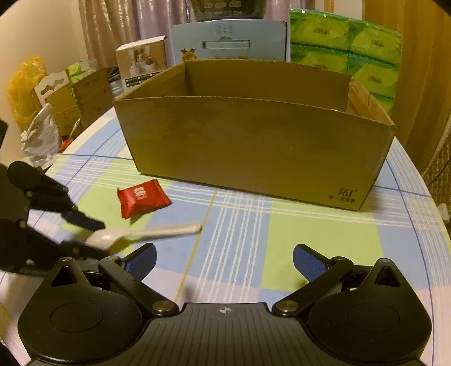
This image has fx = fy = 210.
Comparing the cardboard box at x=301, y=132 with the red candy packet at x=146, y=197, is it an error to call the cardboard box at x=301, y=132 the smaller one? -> yes
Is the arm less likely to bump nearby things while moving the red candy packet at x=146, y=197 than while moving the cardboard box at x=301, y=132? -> yes
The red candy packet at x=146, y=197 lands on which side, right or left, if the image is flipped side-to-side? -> right
